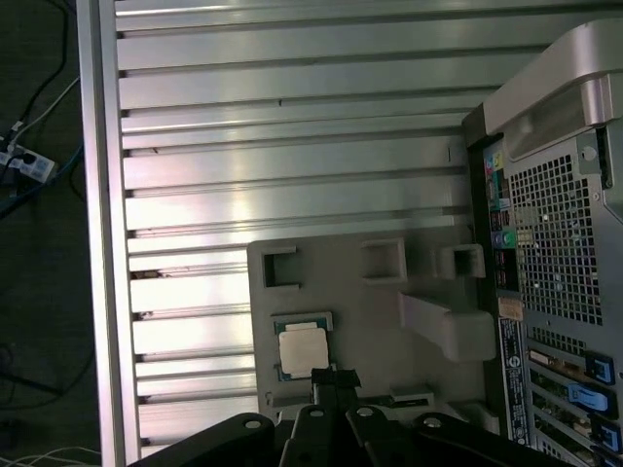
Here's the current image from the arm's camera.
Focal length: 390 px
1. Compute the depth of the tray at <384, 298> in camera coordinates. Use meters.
0.366
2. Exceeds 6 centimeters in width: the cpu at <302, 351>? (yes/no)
no
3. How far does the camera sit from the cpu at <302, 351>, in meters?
0.348
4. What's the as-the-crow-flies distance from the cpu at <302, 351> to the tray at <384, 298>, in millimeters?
92
